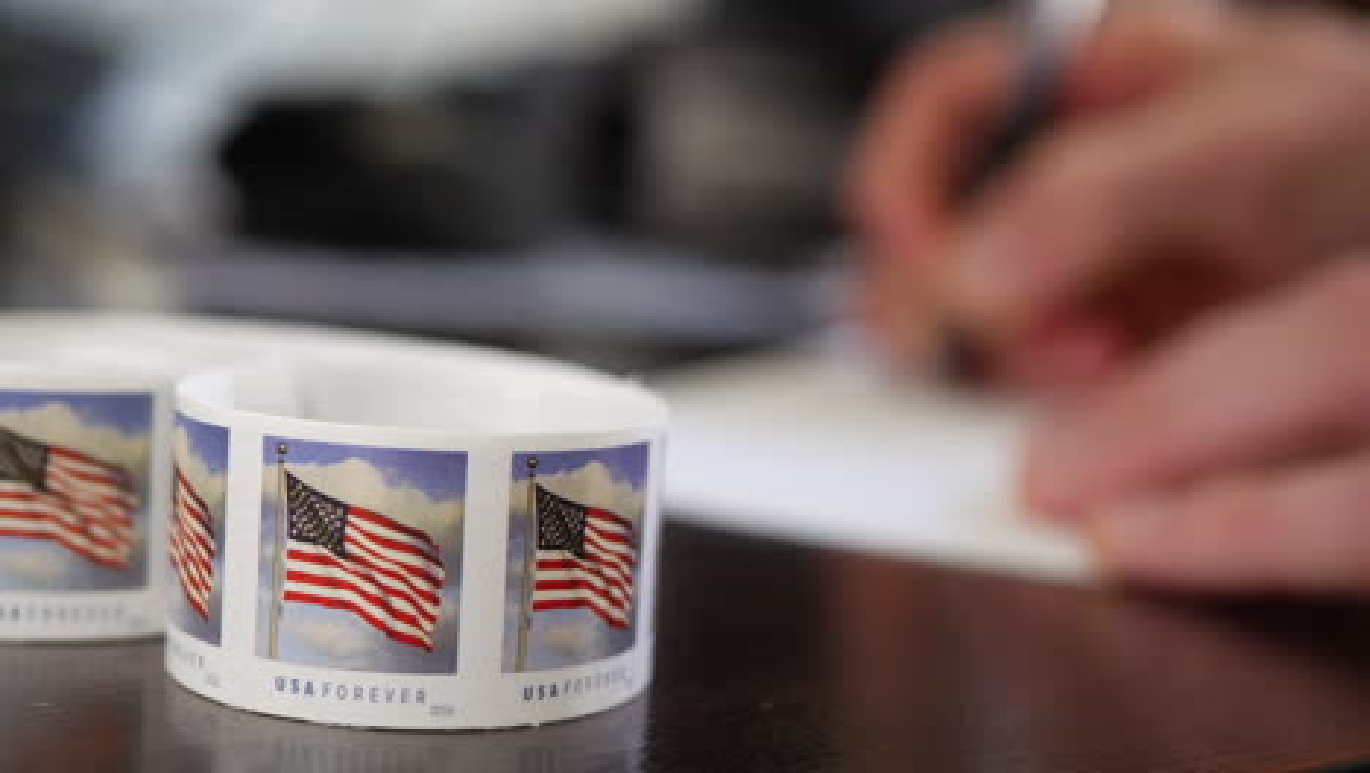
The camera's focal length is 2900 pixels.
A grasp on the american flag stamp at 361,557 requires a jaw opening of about 2.0cm.
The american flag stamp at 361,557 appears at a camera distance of 26.0cm.
